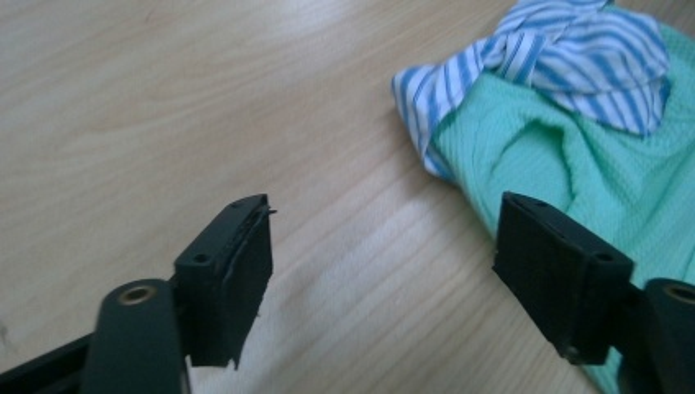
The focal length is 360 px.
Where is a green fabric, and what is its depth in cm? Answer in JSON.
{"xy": [520, 146], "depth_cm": 15.7}
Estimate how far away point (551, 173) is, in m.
0.156
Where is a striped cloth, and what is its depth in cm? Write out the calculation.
Pixel: (576, 48)
Edges: (399, 109), (665, 49)
Size in pixels = sqrt((665 - 399)^2 + (109 - 49)^2) = 273 px
Physical size ≈ 12.6 cm
Depth = focal length * physical size / size in pixels = 360 * 12.6 / 273 = 16.6 cm
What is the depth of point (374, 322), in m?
0.136
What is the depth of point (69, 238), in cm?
14.7
